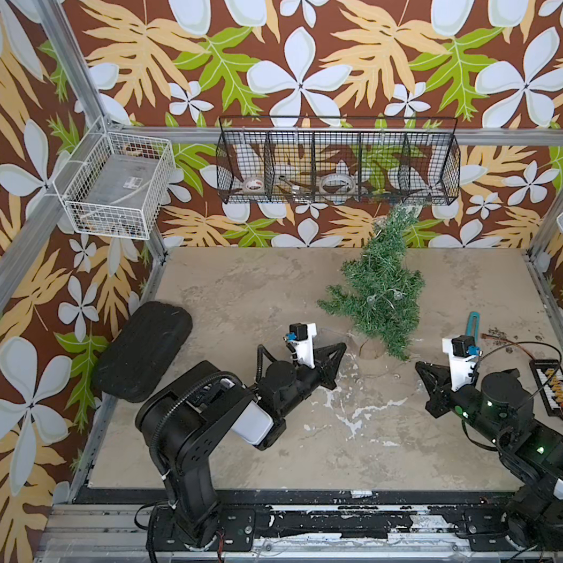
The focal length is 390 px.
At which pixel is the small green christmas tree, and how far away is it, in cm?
(379, 298), 78.4 cm
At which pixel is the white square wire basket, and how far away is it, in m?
(117, 183), 0.875 m
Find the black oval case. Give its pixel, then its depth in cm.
(135, 362), 91.1 cm
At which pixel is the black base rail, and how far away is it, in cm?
(449, 519), 77.2 cm
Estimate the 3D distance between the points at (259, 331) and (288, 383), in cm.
37.5
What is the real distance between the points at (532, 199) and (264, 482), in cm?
103.1
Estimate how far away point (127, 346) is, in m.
0.95
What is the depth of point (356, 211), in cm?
114.6
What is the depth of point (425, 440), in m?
0.87
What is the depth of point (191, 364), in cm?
99.1
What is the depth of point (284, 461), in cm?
84.7
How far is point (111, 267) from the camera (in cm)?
100.7
